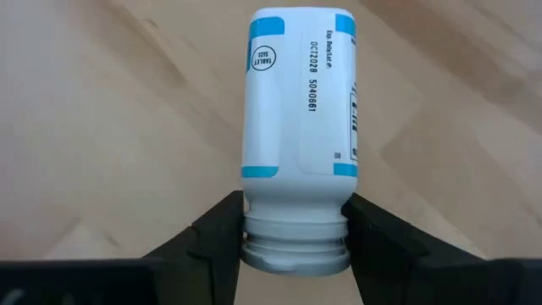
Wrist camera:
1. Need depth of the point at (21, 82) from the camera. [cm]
15.9
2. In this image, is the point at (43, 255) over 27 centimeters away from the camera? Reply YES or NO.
NO.
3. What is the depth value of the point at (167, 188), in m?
0.147
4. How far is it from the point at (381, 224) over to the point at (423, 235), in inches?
0.4
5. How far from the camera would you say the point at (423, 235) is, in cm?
6.9
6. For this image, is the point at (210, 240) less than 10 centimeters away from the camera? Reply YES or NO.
YES.
